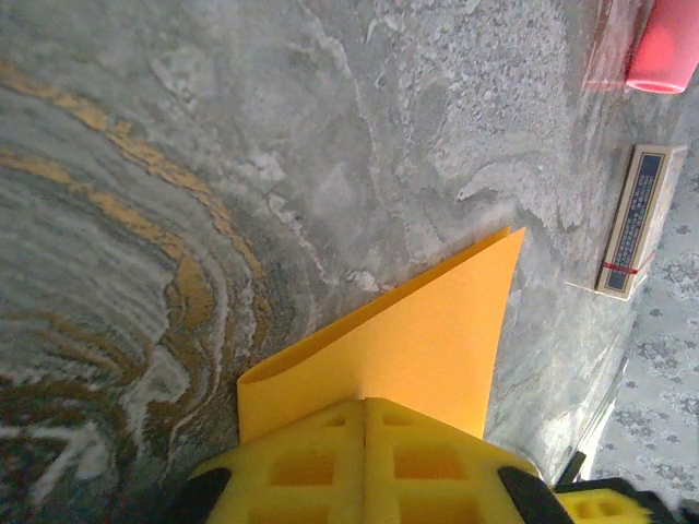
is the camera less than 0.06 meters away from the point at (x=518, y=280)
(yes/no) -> no
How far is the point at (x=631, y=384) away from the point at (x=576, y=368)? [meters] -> about 0.403 meters
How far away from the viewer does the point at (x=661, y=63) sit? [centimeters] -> about 16.9 centimeters
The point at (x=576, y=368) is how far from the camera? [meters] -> about 0.297 meters
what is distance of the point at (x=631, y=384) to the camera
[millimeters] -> about 604 millimeters
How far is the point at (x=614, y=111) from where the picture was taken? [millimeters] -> about 184 millimeters
